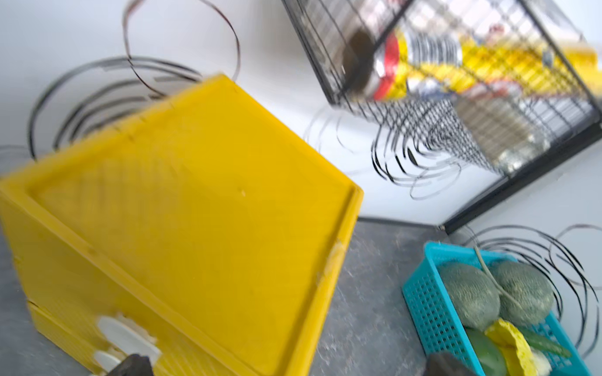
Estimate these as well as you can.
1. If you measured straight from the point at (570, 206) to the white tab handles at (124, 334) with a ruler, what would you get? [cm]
86.1
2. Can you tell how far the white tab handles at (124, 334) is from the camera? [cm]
16.4
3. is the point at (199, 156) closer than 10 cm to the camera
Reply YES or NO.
NO
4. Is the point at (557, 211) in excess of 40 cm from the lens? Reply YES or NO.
YES
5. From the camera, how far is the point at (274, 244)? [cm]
20.5
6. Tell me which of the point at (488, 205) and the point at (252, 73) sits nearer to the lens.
point at (252, 73)
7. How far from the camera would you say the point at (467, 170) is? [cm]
69.2
